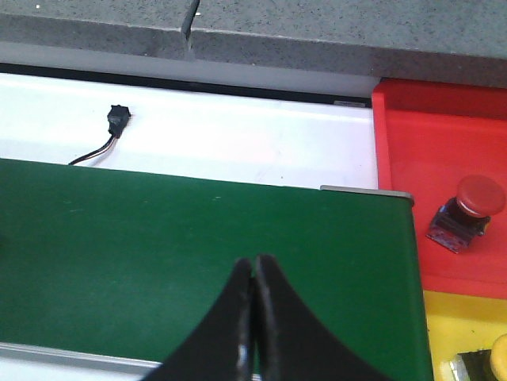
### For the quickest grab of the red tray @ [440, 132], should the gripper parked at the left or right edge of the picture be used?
Right

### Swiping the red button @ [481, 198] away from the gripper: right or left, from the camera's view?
Right

